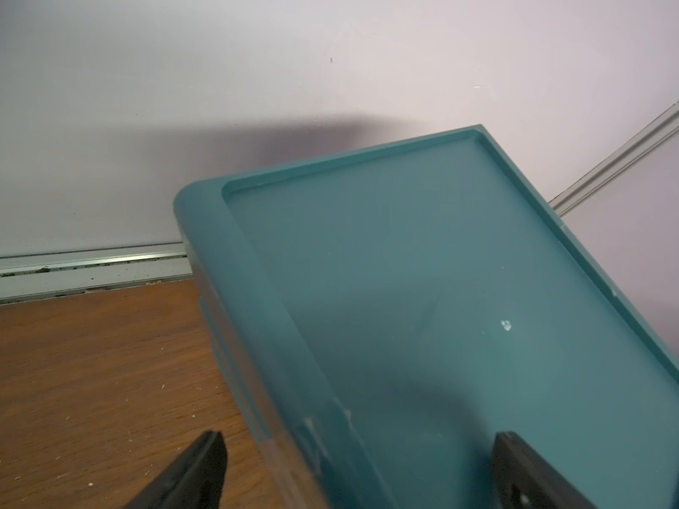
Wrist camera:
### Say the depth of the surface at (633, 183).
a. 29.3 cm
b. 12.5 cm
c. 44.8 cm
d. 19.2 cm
c

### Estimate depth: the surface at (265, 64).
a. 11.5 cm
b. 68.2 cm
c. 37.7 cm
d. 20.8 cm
d

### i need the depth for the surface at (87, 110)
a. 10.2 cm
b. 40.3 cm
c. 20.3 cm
c

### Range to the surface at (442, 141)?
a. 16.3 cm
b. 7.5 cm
a

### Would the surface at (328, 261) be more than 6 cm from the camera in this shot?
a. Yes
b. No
a

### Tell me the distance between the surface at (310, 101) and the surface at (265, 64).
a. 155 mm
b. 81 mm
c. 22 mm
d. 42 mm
d

